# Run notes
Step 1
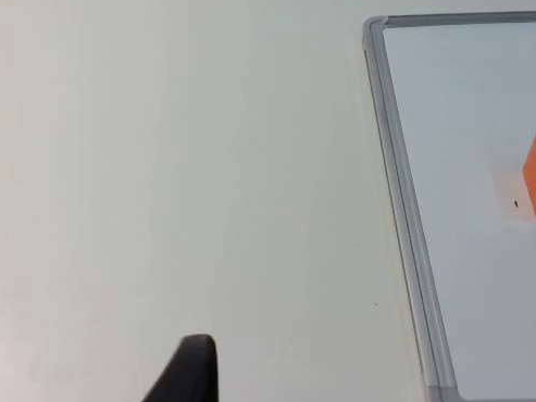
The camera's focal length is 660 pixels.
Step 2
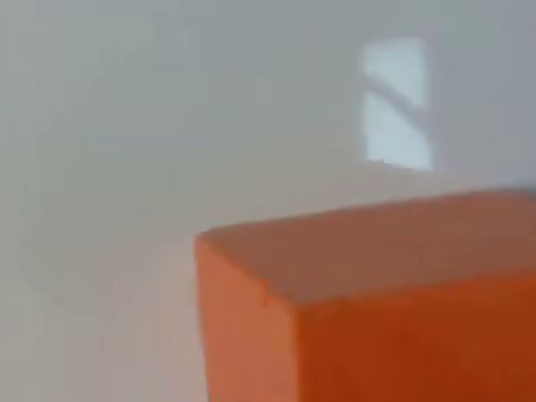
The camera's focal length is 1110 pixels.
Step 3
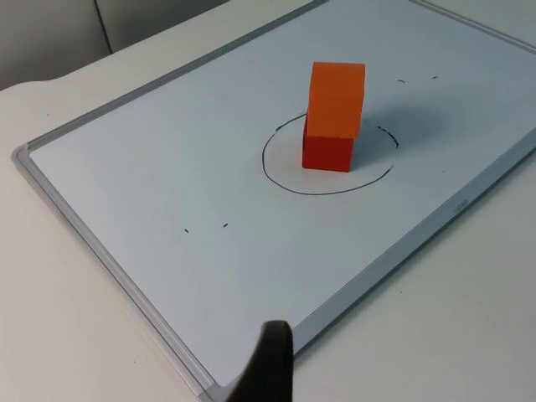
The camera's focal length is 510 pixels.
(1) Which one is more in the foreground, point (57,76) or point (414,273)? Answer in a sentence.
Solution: Comparing how far point (57,76) and point (414,273) are from the camera, the nearer is point (414,273).
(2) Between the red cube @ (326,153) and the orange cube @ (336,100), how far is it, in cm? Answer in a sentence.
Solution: Going straight from the orange cube @ (336,100) to the red cube @ (326,153) covers 6.0cm.
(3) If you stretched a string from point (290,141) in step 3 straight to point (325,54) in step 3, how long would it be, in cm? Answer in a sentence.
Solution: Point (290,141) in step 3 and point (325,54) in step 3 sit about 18.3cm from each other.
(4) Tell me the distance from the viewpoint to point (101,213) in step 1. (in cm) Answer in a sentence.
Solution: The distance from the camera to point (101,213) in step 1 is 49.4cm.
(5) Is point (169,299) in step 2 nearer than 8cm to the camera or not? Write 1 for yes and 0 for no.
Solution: 0
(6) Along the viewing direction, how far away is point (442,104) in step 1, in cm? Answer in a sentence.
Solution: Point (442,104) in step 1 appears at a camera distance of 56.4cm.
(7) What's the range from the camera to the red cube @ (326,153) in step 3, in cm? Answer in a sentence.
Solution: Seen from the camera, the red cube @ (326,153) in step 3 lies at a depth of 51.8cm.
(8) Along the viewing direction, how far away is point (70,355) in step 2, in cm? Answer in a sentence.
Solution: Point (70,355) in step 2 sits 16.4cm from the camera.
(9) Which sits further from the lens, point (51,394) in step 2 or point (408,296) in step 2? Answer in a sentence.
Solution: Of point (408,296) in step 2 and point (51,394) in step 2, the one with the larger depth is point (51,394) in step 2.
